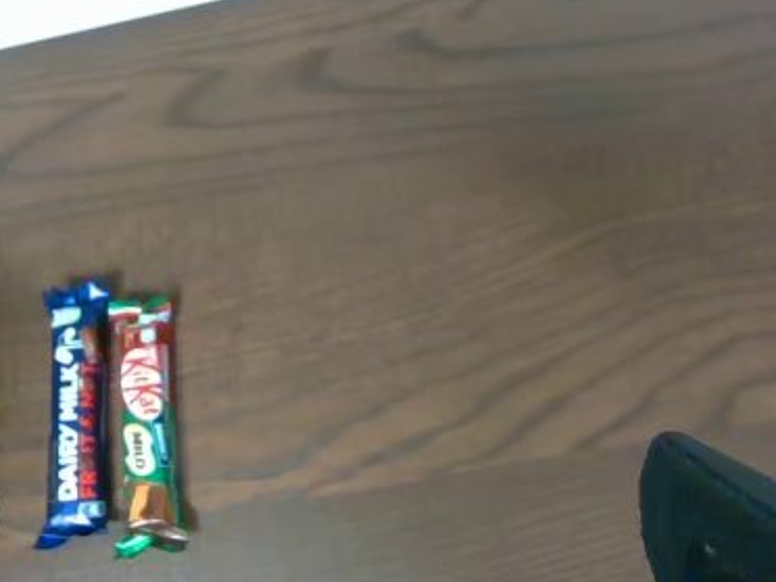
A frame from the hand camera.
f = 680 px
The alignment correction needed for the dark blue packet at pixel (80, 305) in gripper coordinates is 13.5 cm to the left and 13.2 cm down.
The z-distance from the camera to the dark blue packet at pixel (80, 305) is 40.5 cm.
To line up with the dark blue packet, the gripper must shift left.
